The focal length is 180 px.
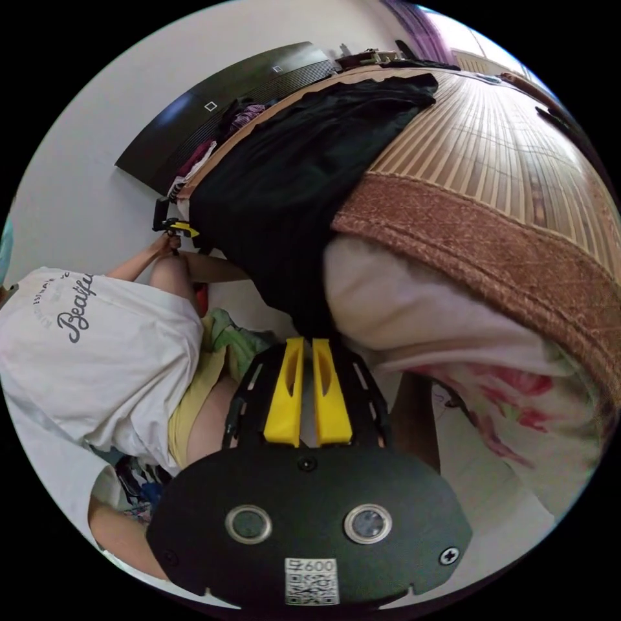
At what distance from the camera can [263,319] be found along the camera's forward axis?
95.2cm

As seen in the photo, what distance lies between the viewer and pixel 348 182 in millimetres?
116

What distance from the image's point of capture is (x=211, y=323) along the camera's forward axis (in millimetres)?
477

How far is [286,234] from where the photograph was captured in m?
0.160

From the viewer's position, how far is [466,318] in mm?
71

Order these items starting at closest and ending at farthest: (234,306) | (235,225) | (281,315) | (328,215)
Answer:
(328,215), (235,225), (281,315), (234,306)

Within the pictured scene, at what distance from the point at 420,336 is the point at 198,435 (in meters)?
0.351

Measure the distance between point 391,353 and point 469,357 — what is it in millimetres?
55

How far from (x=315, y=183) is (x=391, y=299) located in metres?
0.125

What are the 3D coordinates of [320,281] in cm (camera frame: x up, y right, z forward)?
(3.1, 0.7, 15.1)

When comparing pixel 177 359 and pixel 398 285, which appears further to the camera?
pixel 177 359

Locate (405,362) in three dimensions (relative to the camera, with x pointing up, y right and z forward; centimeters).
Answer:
(-3.0, 6.4, 11.3)

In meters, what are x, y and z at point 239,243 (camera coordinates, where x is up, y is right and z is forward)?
(0.108, -0.104, 0.240)

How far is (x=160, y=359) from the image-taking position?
0.268 m

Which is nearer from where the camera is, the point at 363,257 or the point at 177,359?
the point at 363,257

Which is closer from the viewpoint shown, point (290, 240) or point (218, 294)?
point (290, 240)

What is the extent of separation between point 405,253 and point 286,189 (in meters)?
0.144

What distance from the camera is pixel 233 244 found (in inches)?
10.18

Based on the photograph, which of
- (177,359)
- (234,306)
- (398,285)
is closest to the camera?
(398,285)

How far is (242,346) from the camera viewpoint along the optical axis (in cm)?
43.0

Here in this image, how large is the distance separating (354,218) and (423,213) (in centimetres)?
4.4

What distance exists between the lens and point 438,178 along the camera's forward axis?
87mm

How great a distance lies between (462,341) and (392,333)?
43 millimetres
